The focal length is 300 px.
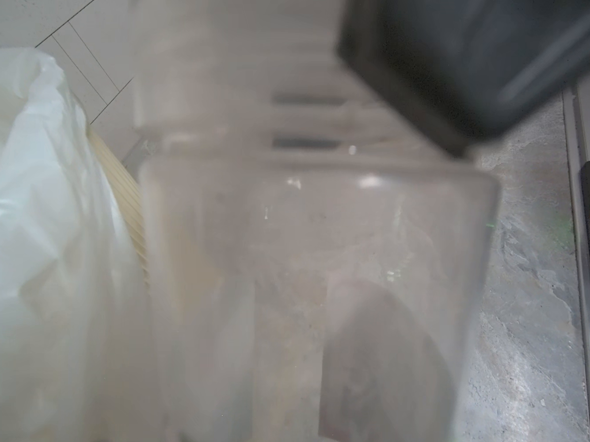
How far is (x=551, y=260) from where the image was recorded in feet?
1.10

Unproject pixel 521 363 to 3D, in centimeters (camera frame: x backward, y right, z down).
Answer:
(-29.0, 22.6, 13.3)

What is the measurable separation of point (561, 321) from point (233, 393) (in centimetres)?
33.5

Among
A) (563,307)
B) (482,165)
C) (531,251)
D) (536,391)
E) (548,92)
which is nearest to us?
(548,92)

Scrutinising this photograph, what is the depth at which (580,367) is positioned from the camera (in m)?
0.28

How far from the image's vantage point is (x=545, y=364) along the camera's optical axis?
0.29m

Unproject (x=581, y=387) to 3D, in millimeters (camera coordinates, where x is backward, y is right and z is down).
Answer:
(-274, 272, 147)

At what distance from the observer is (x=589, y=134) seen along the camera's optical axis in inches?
16.10

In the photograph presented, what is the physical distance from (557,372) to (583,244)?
14.8 cm

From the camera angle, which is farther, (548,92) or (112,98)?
(112,98)

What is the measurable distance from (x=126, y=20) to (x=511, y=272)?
2.440 ft

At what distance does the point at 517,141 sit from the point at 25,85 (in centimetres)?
53.3

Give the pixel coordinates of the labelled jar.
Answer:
(302,264)

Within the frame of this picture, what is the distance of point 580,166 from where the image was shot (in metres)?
0.39

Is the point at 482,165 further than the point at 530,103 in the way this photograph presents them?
Yes

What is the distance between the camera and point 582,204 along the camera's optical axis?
0.36m

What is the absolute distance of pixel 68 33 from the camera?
491 millimetres

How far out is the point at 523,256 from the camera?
1.121ft
